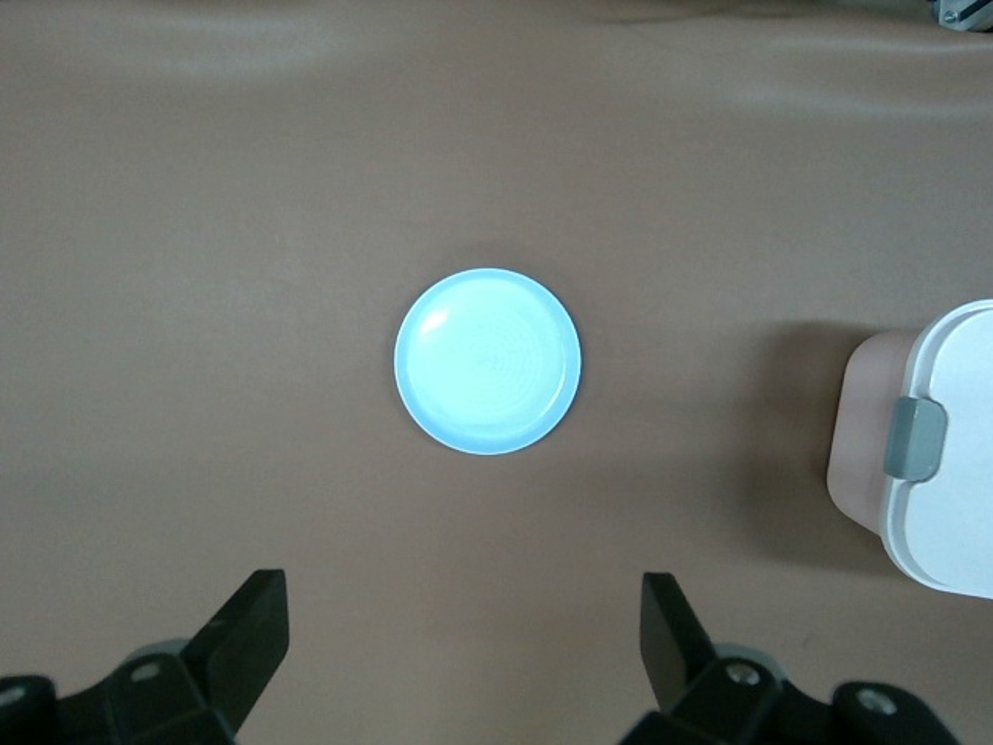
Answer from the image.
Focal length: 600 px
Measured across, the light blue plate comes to 18.6 cm.
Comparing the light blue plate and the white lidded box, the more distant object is the light blue plate.
